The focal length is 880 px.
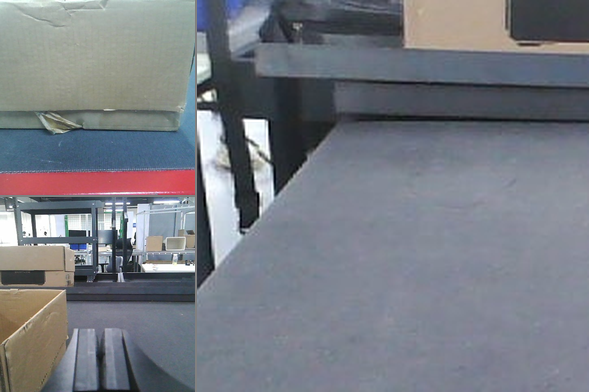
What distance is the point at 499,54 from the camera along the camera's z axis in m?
0.981

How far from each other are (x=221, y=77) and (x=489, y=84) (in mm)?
632

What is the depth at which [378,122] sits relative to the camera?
1.053 meters

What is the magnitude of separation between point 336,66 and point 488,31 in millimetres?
176

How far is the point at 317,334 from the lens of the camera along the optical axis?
579 millimetres

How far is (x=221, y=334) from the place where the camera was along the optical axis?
0.592 m

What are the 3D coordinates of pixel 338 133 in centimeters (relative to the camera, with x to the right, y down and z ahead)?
(-6.0, -7.1, 101.0)

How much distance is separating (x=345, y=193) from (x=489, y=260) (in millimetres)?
207

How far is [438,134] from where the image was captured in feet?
3.234

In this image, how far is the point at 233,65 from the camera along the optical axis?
4.880 feet

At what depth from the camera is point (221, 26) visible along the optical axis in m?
1.483

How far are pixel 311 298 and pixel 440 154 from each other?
0.330 metres

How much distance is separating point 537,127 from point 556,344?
0.486 metres

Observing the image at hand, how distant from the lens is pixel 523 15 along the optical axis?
978 mm

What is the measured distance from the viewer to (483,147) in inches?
36.89

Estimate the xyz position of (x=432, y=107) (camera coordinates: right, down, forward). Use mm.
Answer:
(47, -102, 1026)

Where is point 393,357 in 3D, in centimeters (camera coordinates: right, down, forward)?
(0.0, 10.0, 54.1)

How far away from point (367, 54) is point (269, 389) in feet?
1.832
